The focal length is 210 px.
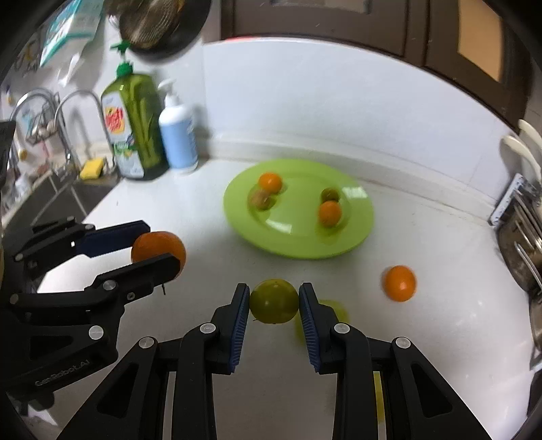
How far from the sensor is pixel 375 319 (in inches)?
7.69

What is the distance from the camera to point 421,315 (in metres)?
0.193

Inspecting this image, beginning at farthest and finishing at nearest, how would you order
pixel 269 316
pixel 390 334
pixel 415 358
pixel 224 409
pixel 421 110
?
pixel 421 110 → pixel 390 334 → pixel 224 409 → pixel 269 316 → pixel 415 358

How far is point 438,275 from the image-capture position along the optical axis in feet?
0.757

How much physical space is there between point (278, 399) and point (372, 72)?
450 millimetres

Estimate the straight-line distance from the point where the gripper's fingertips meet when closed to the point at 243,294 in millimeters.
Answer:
30

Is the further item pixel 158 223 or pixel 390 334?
pixel 158 223

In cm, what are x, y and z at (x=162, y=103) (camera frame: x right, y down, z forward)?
(-21.6, -25.0, 30.5)

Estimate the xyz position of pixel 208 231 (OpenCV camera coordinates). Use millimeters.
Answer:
(-88, -2, 276)

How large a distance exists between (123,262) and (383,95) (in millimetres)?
480

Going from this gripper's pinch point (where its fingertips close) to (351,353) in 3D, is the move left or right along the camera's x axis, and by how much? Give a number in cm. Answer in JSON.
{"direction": "right", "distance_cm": 2.6}

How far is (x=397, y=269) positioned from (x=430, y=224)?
18.6 centimetres

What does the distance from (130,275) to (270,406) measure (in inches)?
6.19

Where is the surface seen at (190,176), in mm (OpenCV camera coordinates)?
(-160, -107, 369)

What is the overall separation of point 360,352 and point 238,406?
148 millimetres

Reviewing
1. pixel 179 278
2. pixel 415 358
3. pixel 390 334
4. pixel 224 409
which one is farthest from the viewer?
pixel 179 278

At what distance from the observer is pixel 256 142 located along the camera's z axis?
0.378 meters

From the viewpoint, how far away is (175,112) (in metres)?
0.284

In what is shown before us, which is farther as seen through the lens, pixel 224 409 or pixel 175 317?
pixel 175 317

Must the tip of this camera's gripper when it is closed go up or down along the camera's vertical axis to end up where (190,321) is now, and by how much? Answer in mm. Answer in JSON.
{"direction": "down", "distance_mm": 56}

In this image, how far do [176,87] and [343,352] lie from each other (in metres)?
0.483

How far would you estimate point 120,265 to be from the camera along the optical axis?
0.746 ft

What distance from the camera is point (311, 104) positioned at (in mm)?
312

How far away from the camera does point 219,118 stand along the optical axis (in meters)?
0.365

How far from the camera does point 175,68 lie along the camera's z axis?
0.286 m

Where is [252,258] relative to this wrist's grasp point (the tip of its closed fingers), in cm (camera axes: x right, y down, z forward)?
(-2.7, -0.6, 12.0)

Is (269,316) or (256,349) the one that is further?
(256,349)
